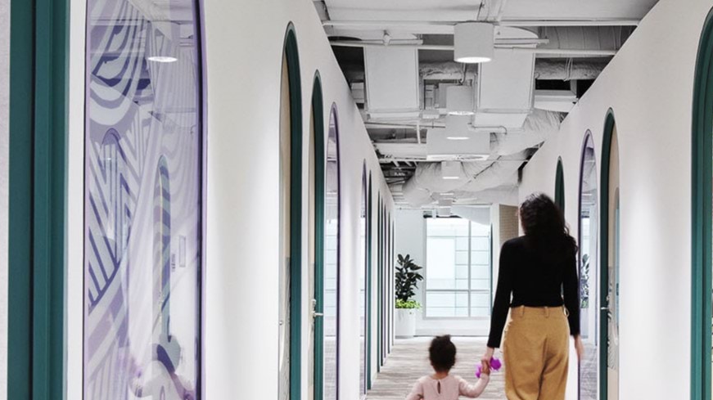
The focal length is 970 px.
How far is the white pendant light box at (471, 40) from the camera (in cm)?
602.3
